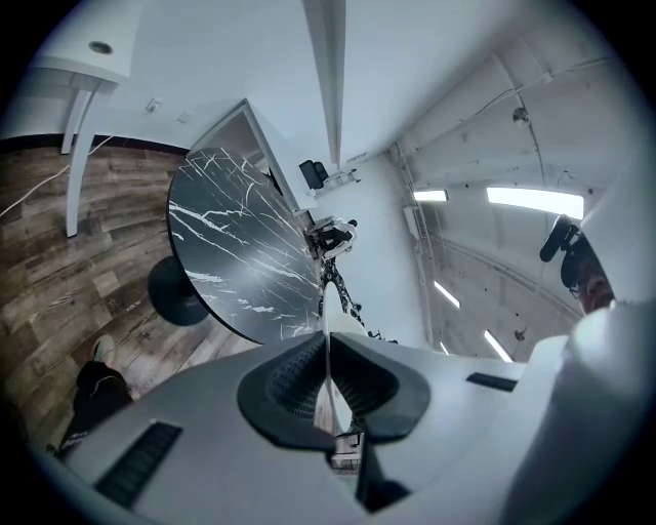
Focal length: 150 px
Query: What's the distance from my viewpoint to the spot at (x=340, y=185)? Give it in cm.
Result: 433.6 centimeters
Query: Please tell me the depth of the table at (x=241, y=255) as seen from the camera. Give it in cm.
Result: 38.3 centimeters
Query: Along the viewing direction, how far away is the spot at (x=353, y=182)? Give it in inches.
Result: 169.2 inches
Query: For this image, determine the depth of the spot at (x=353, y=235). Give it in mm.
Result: 2931 millimeters
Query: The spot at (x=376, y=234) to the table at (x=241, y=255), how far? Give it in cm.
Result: 470.4 centimeters
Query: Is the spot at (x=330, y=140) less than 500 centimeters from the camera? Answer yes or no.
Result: yes
